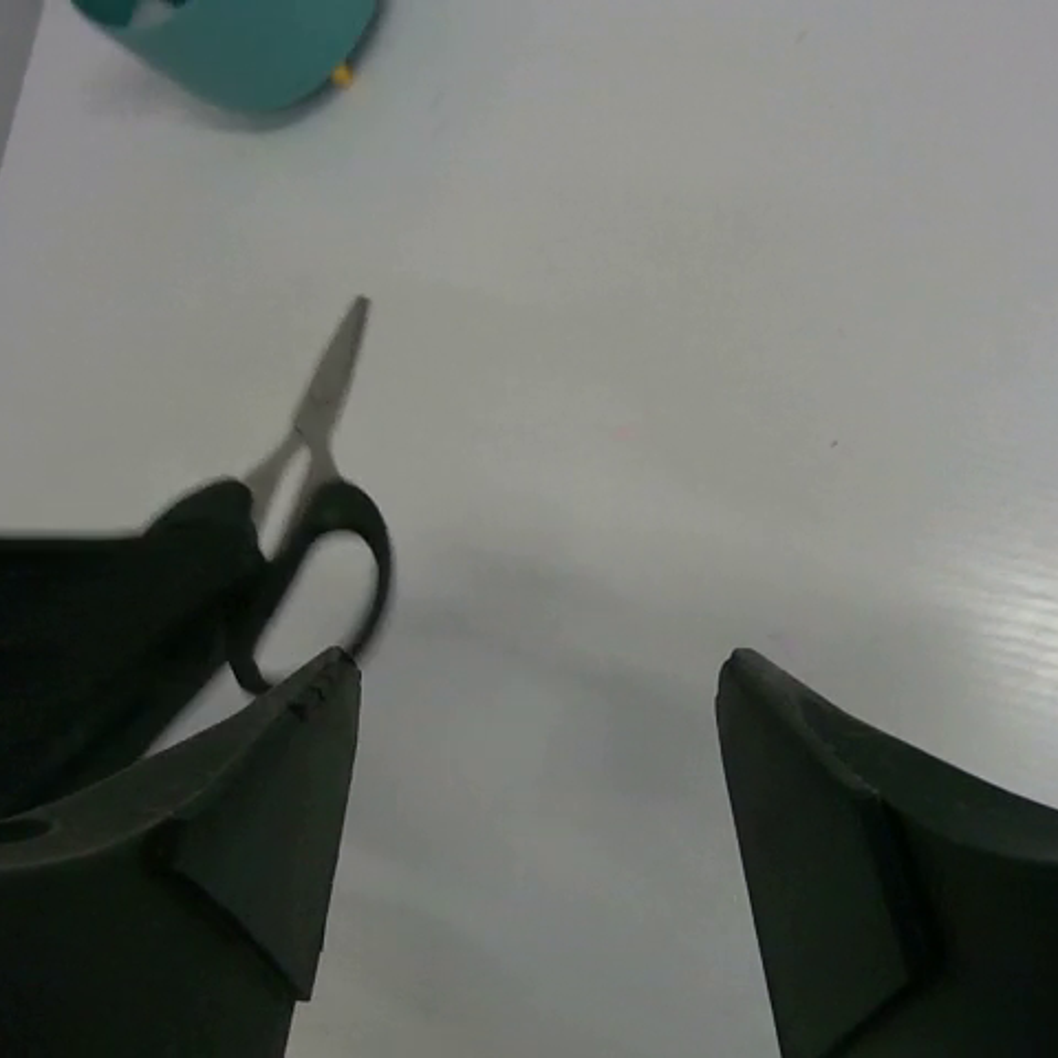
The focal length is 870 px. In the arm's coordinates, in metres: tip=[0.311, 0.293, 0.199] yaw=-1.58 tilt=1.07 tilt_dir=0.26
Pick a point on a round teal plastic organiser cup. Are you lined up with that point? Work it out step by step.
Round teal plastic organiser cup: pixel (241, 56)
Where the gripper would land if it went straight down: (775, 674)
Offset right in the picture ≈ -0.224 m
Offset up in the picture ≈ 0.294 m
Picture right, in the arm's axes = (cos(yaw), sin(yaw)) = (cos(-1.58), sin(-1.58)) = (-0.009, -1.000)
Picture up, in the arm's axes = (-sin(yaw), cos(yaw)) = (1.000, -0.009)
Move = offset right * picture right + offset up * picture up = -0.224 * (-0.009, -1.000) + 0.294 * (1.000, -0.009) = (0.296, 0.221) m
Goal = tip + move = (0.311, 0.293) + (0.296, 0.221) = (0.607, 0.514) m
Distance to move = sqrt(0.296^2 + 0.221^2) = 0.369 m
Lined up (within 0.02 m)? 0.369 >= 0.02, so no
